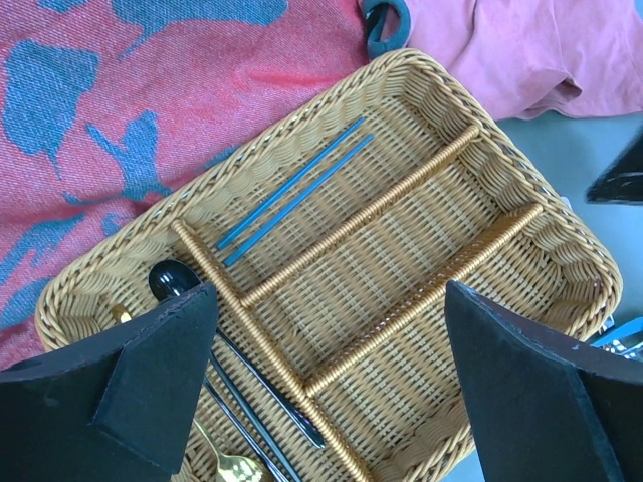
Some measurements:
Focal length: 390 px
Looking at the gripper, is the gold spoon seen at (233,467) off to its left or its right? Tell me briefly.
Measured against the claw, the gold spoon seen at (233,467) lies left.
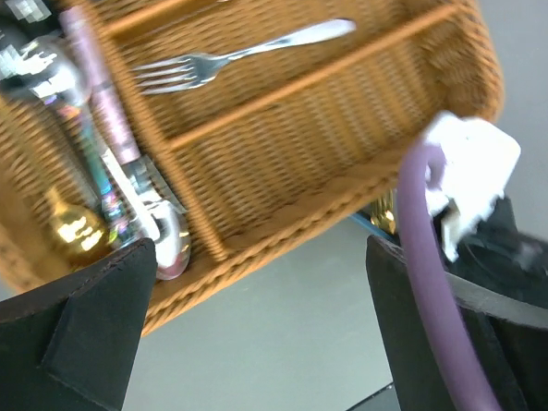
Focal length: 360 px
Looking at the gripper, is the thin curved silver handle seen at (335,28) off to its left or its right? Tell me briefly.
Measured against the claw, the thin curved silver handle seen at (335,28) lies right.
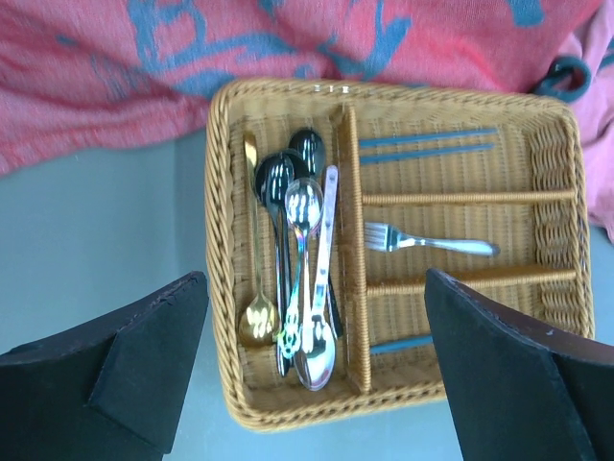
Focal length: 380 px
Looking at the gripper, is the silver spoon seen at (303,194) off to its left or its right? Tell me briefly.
Measured against the claw, the silver spoon seen at (303,194) lies left.
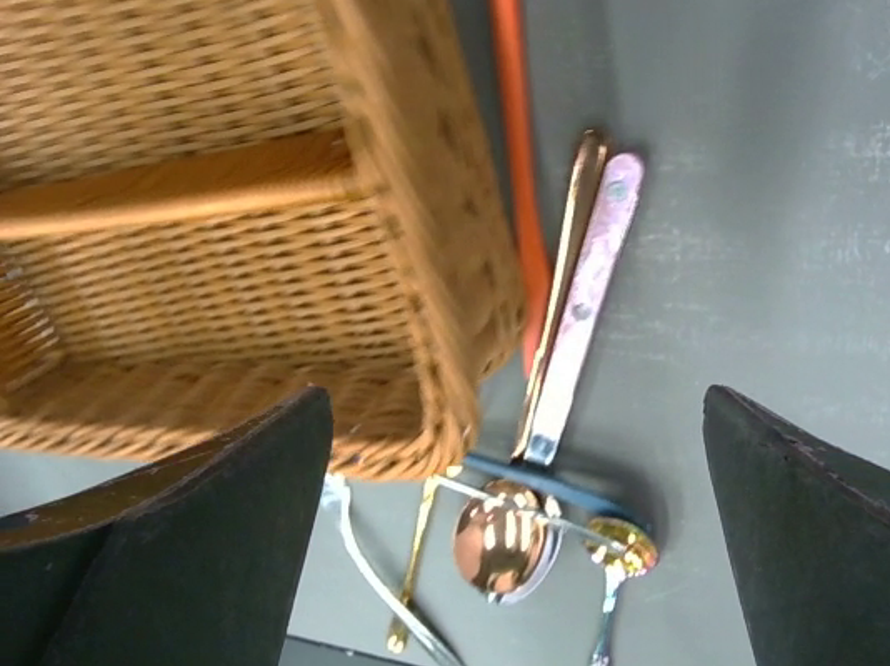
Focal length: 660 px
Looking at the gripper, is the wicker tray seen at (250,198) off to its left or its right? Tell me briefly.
Measured against the claw, the wicker tray seen at (250,198) lies left.
